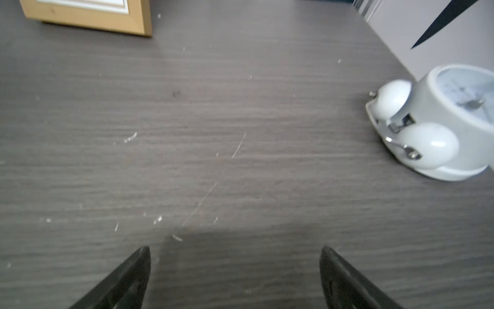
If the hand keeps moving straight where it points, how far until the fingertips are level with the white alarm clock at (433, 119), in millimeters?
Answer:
Approx. 68 millimeters.
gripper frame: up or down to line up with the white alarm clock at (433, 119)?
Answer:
Up.
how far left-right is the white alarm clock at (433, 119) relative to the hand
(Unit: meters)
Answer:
Right by 0.148 meters.
